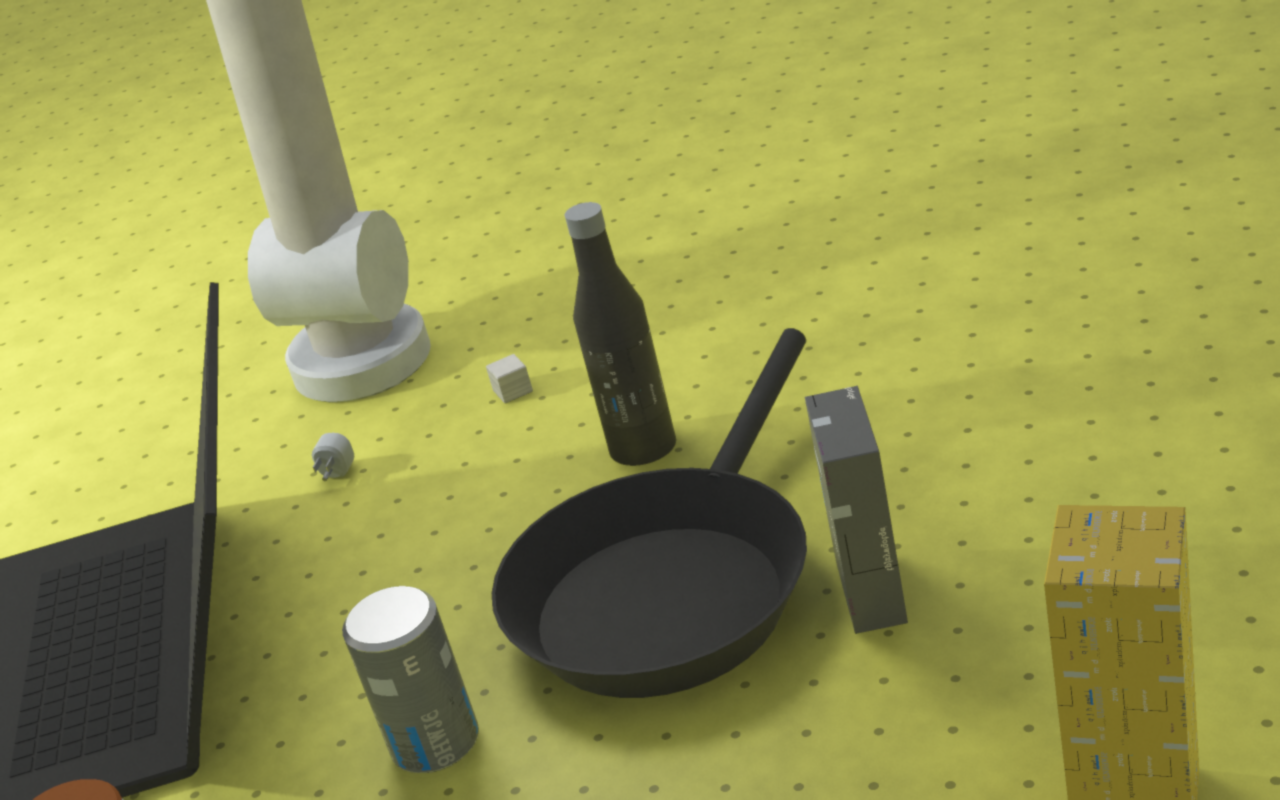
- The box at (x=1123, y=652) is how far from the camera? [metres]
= 0.95
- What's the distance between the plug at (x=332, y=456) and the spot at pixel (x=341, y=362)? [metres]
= 0.15
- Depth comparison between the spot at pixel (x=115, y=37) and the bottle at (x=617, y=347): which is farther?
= spot at pixel (x=115, y=37)
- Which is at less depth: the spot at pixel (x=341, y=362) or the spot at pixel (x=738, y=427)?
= spot at pixel (x=738, y=427)
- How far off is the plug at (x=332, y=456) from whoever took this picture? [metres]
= 1.55
